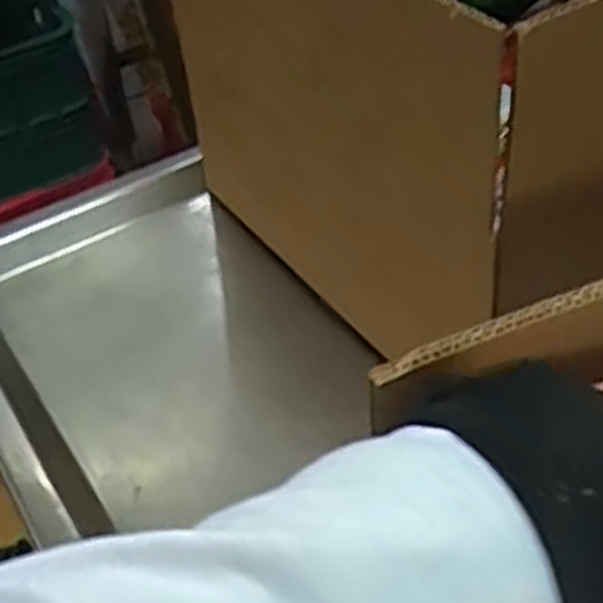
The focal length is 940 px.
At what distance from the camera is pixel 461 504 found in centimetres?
21.3

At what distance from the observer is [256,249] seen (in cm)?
90.7

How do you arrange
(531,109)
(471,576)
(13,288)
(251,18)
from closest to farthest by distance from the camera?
(471,576) < (531,109) < (251,18) < (13,288)

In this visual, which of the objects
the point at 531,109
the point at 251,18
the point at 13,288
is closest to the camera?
the point at 531,109

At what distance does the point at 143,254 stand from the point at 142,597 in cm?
70.3

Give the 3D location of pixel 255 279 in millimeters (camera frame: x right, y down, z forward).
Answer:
(-42, -21, 873)

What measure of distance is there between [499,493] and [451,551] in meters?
0.023

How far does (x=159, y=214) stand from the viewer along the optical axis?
90.3cm

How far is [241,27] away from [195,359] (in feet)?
0.914

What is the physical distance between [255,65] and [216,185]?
0.230 m

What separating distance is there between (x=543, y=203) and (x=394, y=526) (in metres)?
0.388

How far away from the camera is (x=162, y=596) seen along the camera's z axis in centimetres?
19.2

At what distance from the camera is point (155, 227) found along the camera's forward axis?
89.5 cm

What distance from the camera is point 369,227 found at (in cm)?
68.2

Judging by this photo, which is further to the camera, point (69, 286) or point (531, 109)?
point (69, 286)

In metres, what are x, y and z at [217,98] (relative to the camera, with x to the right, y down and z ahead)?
(-0.073, -0.176, 0.815)

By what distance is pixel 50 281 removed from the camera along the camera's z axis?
858 millimetres

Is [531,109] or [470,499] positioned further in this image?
[531,109]

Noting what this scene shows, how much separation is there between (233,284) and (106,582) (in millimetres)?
668

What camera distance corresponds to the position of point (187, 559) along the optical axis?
0.648ft

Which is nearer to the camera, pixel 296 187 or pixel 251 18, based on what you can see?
pixel 251 18

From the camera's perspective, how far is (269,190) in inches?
32.18

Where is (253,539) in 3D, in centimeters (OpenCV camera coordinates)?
(-1.0, 5.0, 20.1)
